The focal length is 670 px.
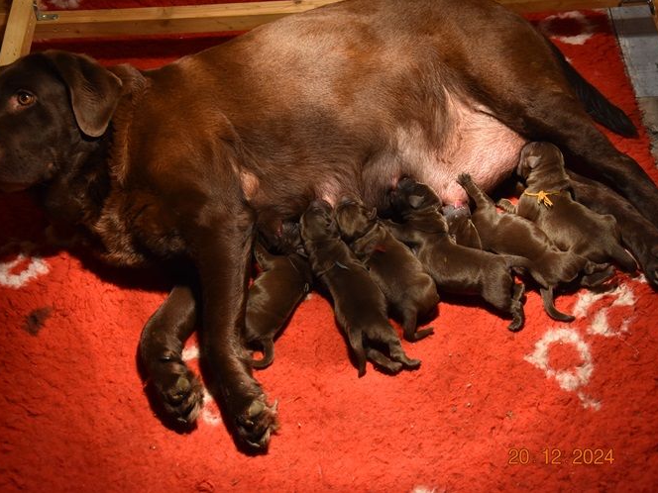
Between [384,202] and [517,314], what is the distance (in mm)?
693

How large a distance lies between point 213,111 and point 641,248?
1697mm

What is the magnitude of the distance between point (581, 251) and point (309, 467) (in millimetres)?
1250

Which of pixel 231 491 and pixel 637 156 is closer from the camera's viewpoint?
pixel 231 491

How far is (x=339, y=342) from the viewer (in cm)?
259

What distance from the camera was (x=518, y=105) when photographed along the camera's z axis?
2.71m

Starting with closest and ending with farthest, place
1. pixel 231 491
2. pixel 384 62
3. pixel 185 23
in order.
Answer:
1. pixel 231 491
2. pixel 384 62
3. pixel 185 23

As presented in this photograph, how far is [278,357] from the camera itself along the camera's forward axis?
8.43 feet

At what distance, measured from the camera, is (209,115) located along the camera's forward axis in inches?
100

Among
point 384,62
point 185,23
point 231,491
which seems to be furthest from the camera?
point 185,23

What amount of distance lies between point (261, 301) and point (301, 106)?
30.6 inches

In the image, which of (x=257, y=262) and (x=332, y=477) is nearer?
(x=332, y=477)

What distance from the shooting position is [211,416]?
2428 millimetres

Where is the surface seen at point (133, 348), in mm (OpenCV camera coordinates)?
(-775, 406, 2639)

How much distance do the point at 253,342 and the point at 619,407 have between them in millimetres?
1297

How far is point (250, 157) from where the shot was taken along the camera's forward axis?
2603mm

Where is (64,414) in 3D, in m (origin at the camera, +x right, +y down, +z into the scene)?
(-0.98, 0.63, 2.47)

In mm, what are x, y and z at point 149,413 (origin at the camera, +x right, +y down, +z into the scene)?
(-665, 617, 2465)

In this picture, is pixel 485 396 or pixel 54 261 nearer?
pixel 485 396

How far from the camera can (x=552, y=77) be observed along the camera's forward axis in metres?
2.70

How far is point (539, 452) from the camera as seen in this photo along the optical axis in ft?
7.36

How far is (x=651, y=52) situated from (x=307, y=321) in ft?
7.52

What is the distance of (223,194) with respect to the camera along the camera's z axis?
8.05 feet
